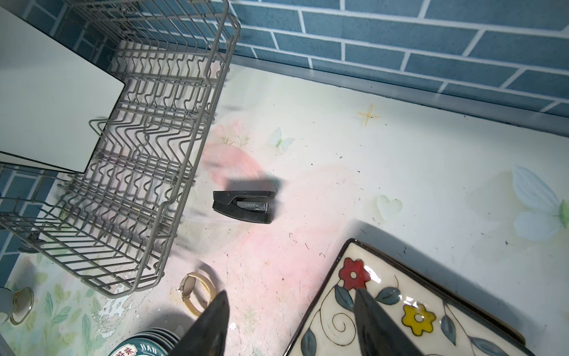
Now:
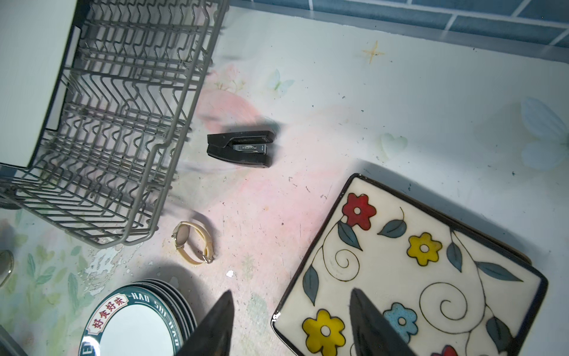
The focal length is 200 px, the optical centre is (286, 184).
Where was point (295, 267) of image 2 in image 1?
[295, 325]
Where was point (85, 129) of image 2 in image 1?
[100, 172]
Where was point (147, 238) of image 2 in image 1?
[155, 284]
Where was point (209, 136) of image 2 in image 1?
[215, 193]
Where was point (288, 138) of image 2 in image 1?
[289, 194]
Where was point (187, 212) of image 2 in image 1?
[193, 260]
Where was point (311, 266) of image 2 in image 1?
[309, 329]
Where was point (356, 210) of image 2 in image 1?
[353, 274]
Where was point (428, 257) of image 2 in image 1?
[422, 327]
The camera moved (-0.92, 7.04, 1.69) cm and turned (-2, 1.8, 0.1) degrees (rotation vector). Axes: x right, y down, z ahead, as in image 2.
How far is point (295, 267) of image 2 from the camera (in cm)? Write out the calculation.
Match in image 1: (295, 325)
Lens distortion: small, but non-square pixels can throw off triangulation
Depth ≈ 27.9 cm
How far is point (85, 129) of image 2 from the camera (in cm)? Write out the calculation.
Match in image 1: (100, 172)
Lens distortion: small
Without the rotation = (100, 172) rotated by (2, -1.8, -0.1) degrees = (87, 165)
Parallax in y = 165 - 129 = 36 px
Pixels from centre = 165 - 184 = -19 px
Depth = (focal length * move down - pixels from centre * move ahead) / parallax = (200 * 7.04 - (-19) * 1.69) / 36 = (1408 - (-32.11)) / 36 = 1440.11 / 36 = 40.0 cm
